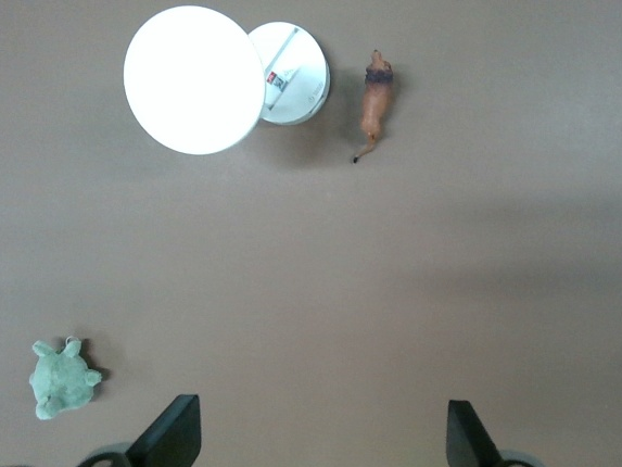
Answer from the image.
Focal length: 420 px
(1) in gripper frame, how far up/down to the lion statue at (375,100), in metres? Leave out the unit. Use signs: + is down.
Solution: -0.227
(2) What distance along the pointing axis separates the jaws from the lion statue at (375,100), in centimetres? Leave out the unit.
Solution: 35.4
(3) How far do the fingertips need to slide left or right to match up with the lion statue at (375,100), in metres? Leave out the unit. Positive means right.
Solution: 0.038
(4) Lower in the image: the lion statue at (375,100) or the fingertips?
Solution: the fingertips
